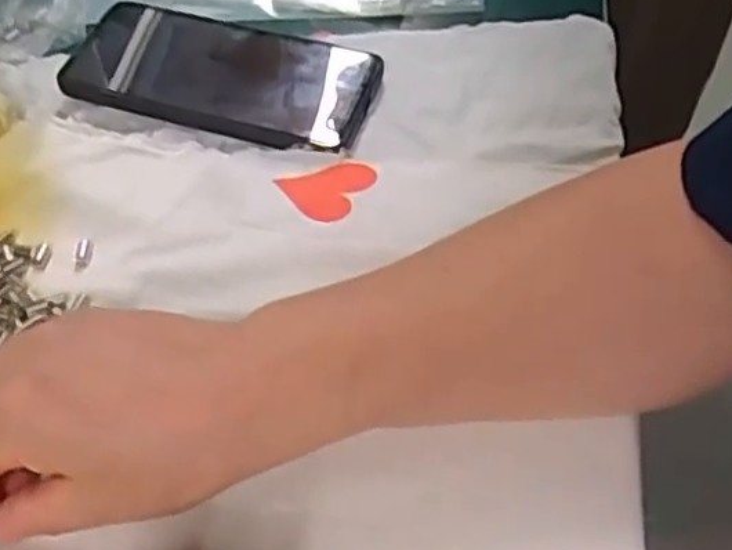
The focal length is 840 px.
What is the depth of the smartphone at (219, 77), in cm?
45.2
